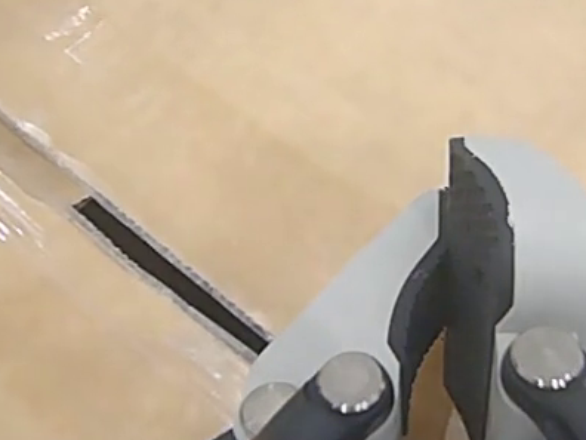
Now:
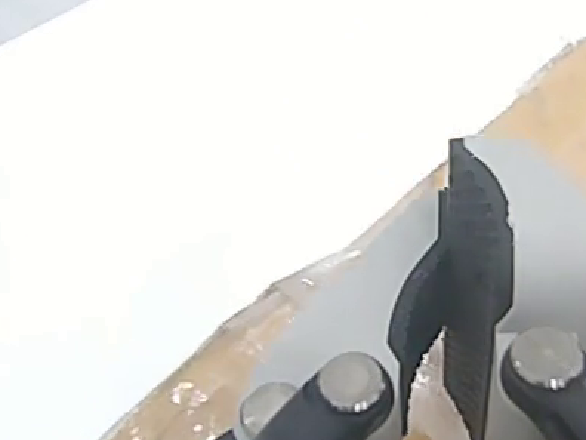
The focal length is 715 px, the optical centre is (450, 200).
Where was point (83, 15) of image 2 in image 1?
out of view
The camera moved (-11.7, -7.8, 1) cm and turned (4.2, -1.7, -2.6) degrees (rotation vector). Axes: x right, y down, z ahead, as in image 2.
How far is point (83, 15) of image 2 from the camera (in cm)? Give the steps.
In image 1: out of view, so can't triangulate
Depth by eye ≈ 48.1 cm
